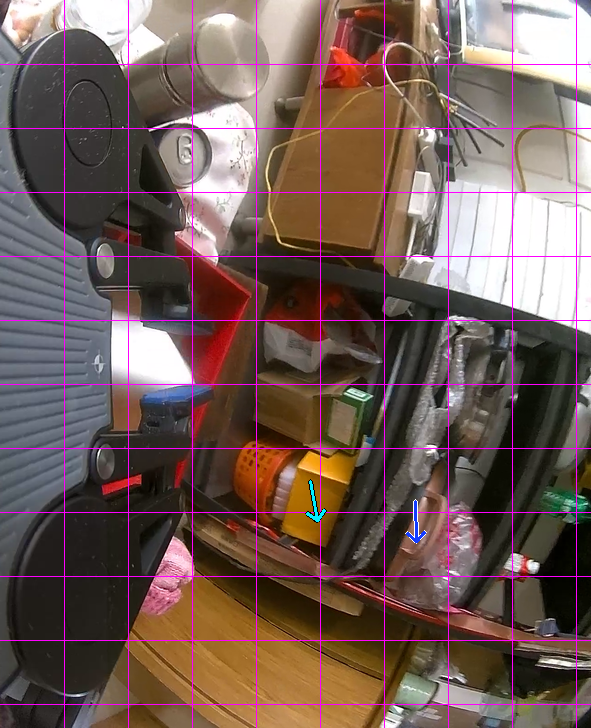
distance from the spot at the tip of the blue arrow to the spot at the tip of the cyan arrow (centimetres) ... 25
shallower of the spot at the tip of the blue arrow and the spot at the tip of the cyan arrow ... spot at the tip of the blue arrow
